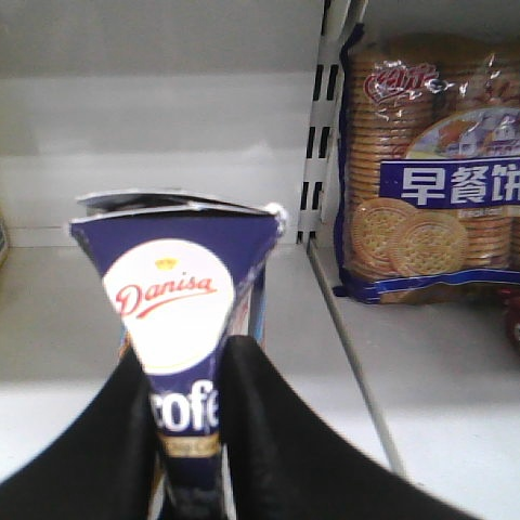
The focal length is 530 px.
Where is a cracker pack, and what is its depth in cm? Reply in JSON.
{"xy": [436, 226], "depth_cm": 36.4}
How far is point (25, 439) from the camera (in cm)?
30.3
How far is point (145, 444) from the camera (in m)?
0.076
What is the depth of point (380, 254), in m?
0.379
